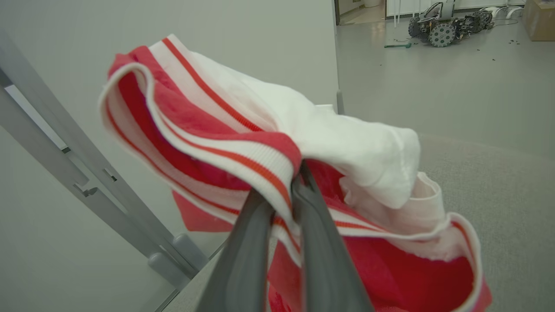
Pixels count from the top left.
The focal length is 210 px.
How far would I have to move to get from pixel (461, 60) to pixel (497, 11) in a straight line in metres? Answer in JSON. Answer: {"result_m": 1.19}
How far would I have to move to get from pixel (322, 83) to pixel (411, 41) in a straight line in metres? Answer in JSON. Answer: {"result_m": 1.97}
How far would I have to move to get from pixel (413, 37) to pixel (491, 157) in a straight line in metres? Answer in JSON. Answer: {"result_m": 2.44}
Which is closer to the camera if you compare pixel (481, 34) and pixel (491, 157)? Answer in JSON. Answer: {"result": "pixel (491, 157)"}
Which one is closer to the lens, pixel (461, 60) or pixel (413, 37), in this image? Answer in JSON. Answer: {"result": "pixel (461, 60)"}
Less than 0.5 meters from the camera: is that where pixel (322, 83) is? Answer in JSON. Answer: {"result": false}
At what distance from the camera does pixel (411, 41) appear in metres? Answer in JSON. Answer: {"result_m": 2.21}
